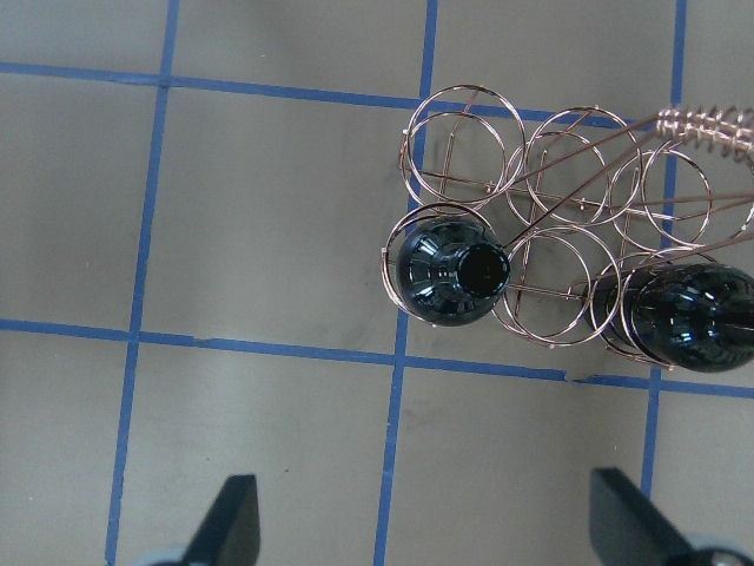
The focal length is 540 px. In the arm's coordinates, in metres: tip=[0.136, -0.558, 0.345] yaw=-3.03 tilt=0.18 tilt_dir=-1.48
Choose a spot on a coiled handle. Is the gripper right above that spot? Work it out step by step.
Coiled handle: pixel (726, 130)
Going straight down, the gripper lands at: (393, 377)
Gap right in the picture ≈ 0.108 m
Gap up in the picture ≈ 0.112 m
Picture right, in the arm's axes = (cos(yaw), sin(yaw)) = (cos(-3.03), sin(-3.03)) = (-0.994, -0.111)
Picture up, in the arm's axes = (-sin(yaw), cos(yaw)) = (0.111, -0.994)
Move = gap right × picture right + gap up × picture up = 0.108 × (-0.994, -0.111) + 0.112 × (0.111, -0.994) = (-0.095, -0.123) m
Target = tip + move = (0.136, -0.558) + (-0.095, -0.123) = (0.041, -0.681) m
Distance to move = √((-0.095)² + (-0.123)²) = 0.155 m
Lined up (within 0.02 m)? 0.155 ≥ 0.02, so no
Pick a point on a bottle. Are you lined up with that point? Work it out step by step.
Bottle: pixel (454, 268)
Going straight down, the gripper lands at: (393, 377)
Gap right in the picture ≈ 0.024 m
Gap up in the picture ≈ 0.073 m
Picture right, in the arm's axes = (cos(yaw), sin(yaw)) = (cos(-3.03), sin(-3.03)) = (-0.994, -0.111)
Picture up, in the arm's axes = (-sin(yaw), cos(yaw)) = (0.111, -0.994)
Move = gap right × picture right + gap up × picture up = 0.024 × (-0.994, -0.111) + 0.073 × (0.111, -0.994) = (-0.016, -0.075) m
Target = tip + move = (0.136, -0.558) + (-0.016, -0.075) = (0.120, -0.633) m
Distance to move = √((-0.016)² + (-0.075)²) = 0.077 m
Lined up (within 0.02 m)? 0.077 ≥ 0.02, so no
